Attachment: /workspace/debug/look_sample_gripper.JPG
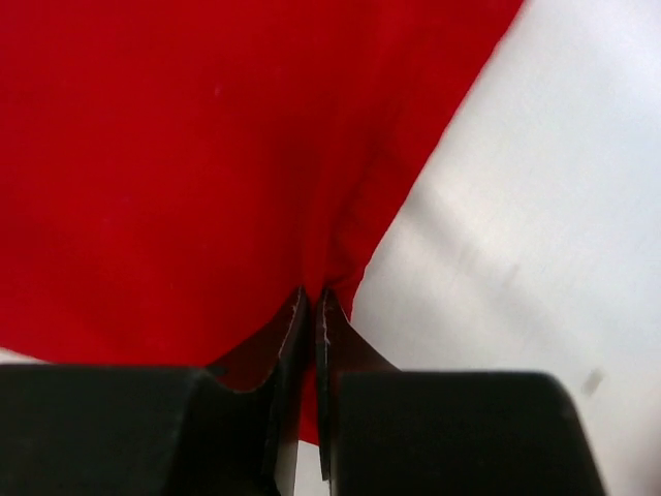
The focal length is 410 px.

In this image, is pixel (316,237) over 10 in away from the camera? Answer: nope
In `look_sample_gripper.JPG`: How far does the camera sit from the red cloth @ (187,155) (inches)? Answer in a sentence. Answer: The red cloth @ (187,155) has a depth from the camera of 5.4 in.
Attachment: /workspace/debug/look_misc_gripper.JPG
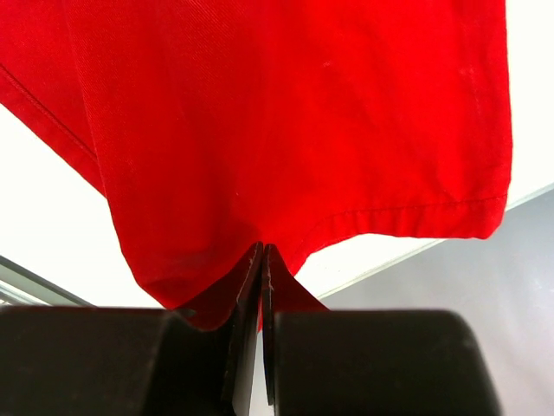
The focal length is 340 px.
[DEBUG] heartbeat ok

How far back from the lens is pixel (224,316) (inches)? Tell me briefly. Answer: Looking through the camera, pixel (224,316) is about 2.8 in away.
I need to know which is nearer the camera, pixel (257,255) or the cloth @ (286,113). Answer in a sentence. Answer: Out of pixel (257,255) and the cloth @ (286,113), closest to the camera is pixel (257,255).
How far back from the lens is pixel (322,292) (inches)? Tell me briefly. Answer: Along the camera's viewing axis, pixel (322,292) is 9.4 in out.
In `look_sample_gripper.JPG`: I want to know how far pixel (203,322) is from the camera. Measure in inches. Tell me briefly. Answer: Looking through the camera, pixel (203,322) is about 5.9 in away.
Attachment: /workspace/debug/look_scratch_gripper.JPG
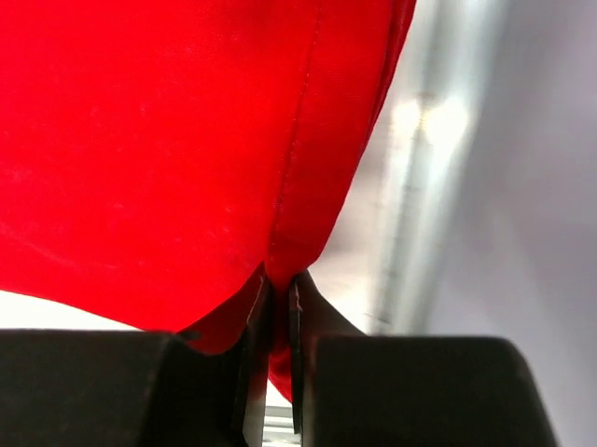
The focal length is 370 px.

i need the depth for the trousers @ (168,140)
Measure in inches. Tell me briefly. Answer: From the lens, the trousers @ (168,140) are about 6.9 in away.
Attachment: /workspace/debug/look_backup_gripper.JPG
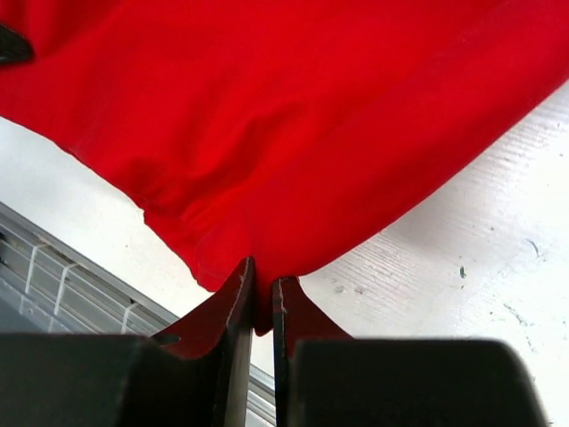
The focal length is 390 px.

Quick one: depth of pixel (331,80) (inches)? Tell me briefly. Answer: The camera is separated from pixel (331,80) by 9.2 in.
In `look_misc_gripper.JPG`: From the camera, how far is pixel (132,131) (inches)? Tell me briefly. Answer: Pixel (132,131) has a depth from the camera of 5.0 in.
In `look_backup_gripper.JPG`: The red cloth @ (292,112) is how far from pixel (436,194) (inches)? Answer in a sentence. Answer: The vector from pixel (436,194) to the red cloth @ (292,112) has a length of 4.4 in.
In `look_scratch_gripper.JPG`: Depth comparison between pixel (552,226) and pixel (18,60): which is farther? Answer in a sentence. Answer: Seen from the camera, of pixel (552,226) and pixel (18,60) the further one is pixel (552,226).
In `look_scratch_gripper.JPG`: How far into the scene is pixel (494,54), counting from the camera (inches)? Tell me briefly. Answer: The picture puts pixel (494,54) at a depth of 6.0 in.
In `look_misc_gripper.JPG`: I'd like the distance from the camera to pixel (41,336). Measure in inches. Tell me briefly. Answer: The distance between the lens and pixel (41,336) is 1.3 in.
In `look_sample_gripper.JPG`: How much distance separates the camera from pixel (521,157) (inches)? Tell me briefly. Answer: Pixel (521,157) has a depth from the camera of 5.3 in.
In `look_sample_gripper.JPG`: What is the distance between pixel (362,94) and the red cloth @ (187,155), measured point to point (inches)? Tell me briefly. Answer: Straight-line distance, pixel (362,94) to the red cloth @ (187,155): 2.4 in.
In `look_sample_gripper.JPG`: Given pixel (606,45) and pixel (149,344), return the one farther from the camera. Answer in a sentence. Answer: Of pixel (606,45) and pixel (149,344), the one with the larger depth is pixel (149,344).
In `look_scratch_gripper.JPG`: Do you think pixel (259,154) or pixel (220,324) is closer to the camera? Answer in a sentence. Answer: Pixel (259,154) and pixel (220,324) differ in depth, and the closer of them is pixel (220,324).
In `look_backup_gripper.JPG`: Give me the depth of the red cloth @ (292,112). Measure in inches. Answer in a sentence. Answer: From the look of it, the red cloth @ (292,112) is 9.5 in from the camera.
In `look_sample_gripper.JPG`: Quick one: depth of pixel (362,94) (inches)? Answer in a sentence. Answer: Relative to the camera, pixel (362,94) sits at a depth of 5.2 in.
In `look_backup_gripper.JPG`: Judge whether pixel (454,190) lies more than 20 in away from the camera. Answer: nope
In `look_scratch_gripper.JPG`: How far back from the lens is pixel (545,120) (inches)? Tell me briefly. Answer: The camera sees pixel (545,120) at a depth of 6.5 in.
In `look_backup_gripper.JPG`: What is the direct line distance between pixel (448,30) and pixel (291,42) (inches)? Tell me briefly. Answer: Going straight from pixel (448,30) to pixel (291,42) covers 3.5 in.
